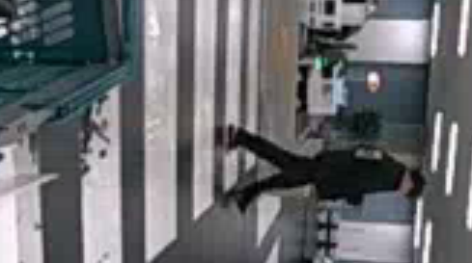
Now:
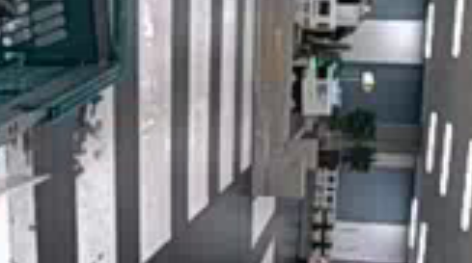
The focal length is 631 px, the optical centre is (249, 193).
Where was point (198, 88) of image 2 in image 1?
[203, 87]
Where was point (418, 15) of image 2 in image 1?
[424, 15]
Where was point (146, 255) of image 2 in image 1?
[151, 255]
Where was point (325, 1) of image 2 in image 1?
[331, 0]
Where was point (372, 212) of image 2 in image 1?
[377, 212]
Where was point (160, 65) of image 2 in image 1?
[166, 64]
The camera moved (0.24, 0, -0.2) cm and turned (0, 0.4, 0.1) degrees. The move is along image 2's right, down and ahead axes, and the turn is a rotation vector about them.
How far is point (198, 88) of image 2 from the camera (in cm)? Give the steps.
Same point in image 1: (203, 87)
Lens distortion: small
Corrected for the turn = (203, 87) rotated by (0, -0.4, -0.1) degrees = (198, 87)
Shift in y = 87 - 88 = -1 px, too small to triangulate
Estimated depth ≈ 420.4 cm
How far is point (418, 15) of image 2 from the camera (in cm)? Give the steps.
Same point in image 1: (424, 15)
Lens distortion: small
Corrected for the turn = (424, 15) rotated by (0, -0.4, -0.1) degrees = (419, 15)
Shift in x = 419 - 418 = 1 px, too small to triangulate
Estimated depth ≈ 1179.4 cm
